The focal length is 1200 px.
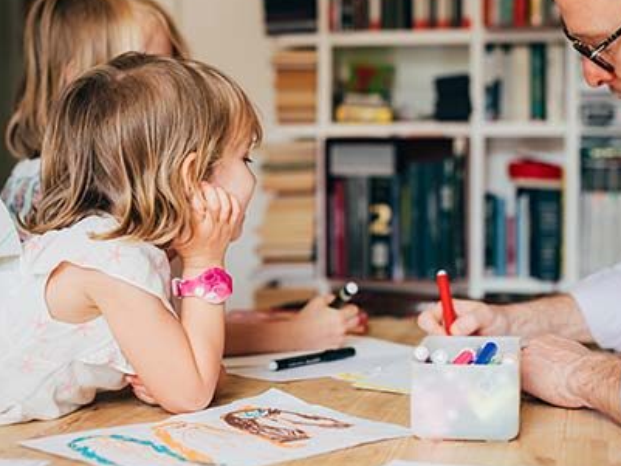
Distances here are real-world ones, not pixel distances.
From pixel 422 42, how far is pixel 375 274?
730 millimetres

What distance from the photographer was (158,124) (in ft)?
4.87

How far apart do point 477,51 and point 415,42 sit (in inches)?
7.5

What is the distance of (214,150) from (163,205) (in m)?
0.10

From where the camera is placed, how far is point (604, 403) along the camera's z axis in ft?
4.46

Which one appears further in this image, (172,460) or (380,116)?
(380,116)

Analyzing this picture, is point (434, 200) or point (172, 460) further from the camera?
point (434, 200)

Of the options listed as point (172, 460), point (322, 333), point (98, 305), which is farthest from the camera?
point (322, 333)

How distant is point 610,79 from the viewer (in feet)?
5.41

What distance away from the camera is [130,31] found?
2034 millimetres

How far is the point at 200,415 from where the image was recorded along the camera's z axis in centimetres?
135

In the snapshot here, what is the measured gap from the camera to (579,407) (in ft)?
4.66

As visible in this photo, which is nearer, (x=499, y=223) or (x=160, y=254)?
(x=160, y=254)

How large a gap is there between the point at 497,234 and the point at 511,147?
336 mm

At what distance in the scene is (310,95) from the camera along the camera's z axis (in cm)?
375

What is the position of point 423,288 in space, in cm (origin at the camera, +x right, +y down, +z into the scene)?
(34, 17, 365)

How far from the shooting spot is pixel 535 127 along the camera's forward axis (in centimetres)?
363

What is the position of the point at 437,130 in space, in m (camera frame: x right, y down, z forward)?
(0.39, -0.31, 3.64)

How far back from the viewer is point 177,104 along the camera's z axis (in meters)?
1.49

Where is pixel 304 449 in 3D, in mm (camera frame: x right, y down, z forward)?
(-6, 218, 1206)

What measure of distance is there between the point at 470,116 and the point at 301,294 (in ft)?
2.46

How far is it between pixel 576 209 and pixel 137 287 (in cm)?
245

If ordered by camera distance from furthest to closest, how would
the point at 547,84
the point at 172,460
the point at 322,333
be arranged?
1. the point at 547,84
2. the point at 322,333
3. the point at 172,460
